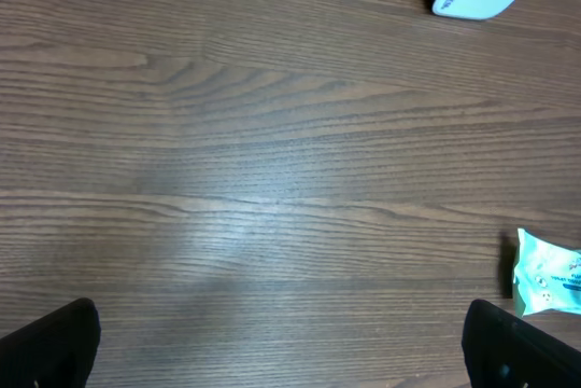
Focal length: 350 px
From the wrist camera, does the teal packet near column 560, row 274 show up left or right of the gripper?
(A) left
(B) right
(B) right
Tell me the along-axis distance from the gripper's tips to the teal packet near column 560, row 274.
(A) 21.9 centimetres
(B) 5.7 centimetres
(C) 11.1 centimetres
(A) 21.9 centimetres
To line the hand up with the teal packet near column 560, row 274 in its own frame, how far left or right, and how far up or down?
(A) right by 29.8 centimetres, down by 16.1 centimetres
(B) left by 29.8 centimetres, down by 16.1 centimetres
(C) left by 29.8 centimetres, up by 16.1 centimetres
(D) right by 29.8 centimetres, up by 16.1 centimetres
(A) right by 29.8 centimetres, down by 16.1 centimetres
